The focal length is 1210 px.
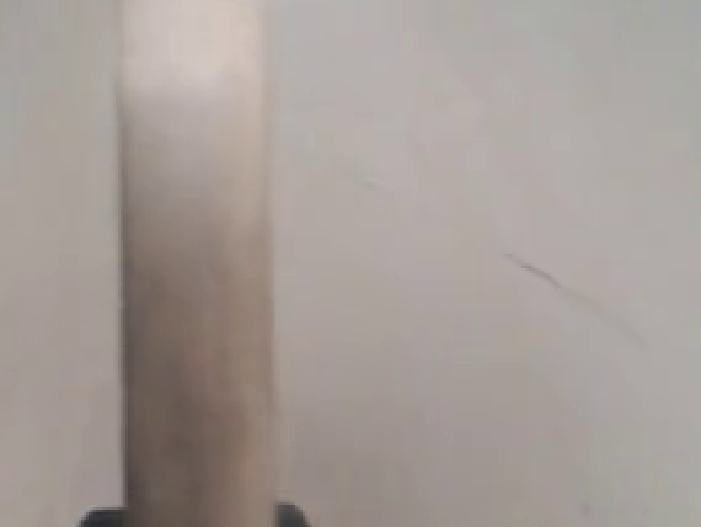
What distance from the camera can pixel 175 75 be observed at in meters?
0.077

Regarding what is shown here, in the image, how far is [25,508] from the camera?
1.079ft

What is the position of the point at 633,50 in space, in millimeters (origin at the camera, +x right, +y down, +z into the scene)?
(124, -95, 568)

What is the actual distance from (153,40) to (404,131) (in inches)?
17.18

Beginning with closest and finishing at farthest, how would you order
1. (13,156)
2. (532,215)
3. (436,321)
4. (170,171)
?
(170,171)
(436,321)
(532,215)
(13,156)

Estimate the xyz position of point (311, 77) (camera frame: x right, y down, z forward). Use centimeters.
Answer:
(-1.8, -8.5, 55.9)

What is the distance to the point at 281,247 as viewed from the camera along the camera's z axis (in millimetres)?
439

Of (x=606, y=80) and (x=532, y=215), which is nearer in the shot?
(x=532, y=215)

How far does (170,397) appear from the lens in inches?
3.09

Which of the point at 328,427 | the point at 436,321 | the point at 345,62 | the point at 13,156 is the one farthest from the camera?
the point at 345,62

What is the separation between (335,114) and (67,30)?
18.2 cm

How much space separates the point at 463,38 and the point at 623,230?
0.179 m

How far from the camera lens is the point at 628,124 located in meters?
0.507

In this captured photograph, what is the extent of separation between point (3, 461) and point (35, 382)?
0.120ft

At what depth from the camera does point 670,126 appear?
1.651ft

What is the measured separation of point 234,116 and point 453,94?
1.531ft

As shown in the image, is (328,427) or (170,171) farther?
(328,427)

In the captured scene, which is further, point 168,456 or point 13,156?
point 13,156

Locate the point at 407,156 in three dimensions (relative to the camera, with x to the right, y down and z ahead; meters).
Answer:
(0.022, -0.043, 0.492)

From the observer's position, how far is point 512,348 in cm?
38.5

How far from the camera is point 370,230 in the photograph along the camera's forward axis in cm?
44.7

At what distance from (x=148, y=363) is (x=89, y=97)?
0.494m

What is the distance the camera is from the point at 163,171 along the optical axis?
0.255 feet
